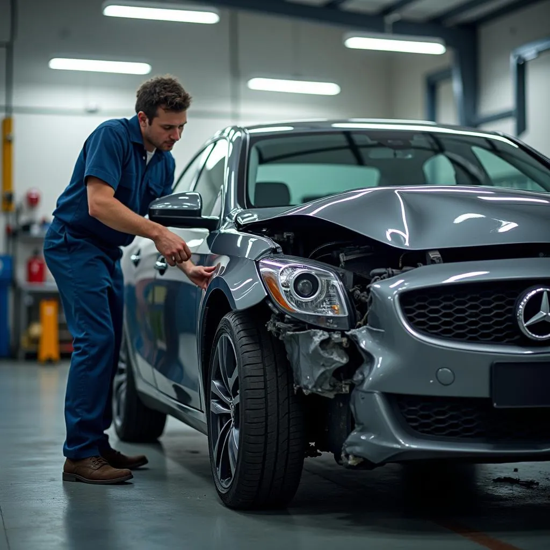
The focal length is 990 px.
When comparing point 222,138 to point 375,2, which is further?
point 375,2

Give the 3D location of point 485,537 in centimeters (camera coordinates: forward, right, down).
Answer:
(285, 61, 76)

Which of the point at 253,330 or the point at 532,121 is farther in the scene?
the point at 532,121

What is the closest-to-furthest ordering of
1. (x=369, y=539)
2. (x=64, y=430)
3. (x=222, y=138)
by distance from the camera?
(x=369, y=539)
(x=222, y=138)
(x=64, y=430)

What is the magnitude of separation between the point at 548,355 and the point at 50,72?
1162cm

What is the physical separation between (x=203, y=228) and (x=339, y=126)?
93cm

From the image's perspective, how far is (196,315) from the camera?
3672 millimetres

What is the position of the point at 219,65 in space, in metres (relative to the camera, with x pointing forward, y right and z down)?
(14.13, -0.79, -3.00)

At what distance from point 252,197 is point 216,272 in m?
0.51

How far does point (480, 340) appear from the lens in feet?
9.00

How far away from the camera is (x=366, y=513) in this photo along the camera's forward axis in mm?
3223

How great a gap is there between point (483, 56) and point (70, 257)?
10.7 meters

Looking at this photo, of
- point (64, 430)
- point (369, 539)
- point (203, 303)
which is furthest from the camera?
point (64, 430)

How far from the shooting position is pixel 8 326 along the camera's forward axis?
42.1 feet

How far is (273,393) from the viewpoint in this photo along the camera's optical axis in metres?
2.95

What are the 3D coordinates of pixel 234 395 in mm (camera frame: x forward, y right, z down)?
(3168, -128, 387)

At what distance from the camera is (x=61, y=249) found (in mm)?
3988

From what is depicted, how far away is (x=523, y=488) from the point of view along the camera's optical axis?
12.1 ft

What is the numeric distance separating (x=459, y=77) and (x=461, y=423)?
11.4 m

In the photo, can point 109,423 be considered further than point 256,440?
Yes

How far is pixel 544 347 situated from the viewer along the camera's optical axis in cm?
272

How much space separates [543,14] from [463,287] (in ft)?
34.0

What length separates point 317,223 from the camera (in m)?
3.11
